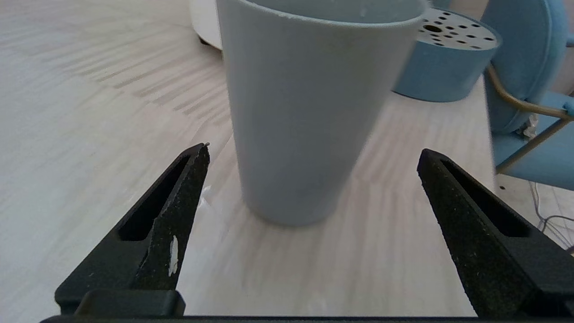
Less than 20 in between the lens and the point at <563, 167>?
no
What's the camera depth reading for the point at <537, 173>, in inches? Reply in plain English.
I'd say 30.0 in.
What depth would a depth sensor at the camera report for the point at <513, 137>, in inches? Reply in plain English.
I'd estimate 29.6 in.
Please determine how far apart the point at <513, 137> and the point at <550, 155> are. Report lengths in inches. Reply in plain English.
About 4.2 in.
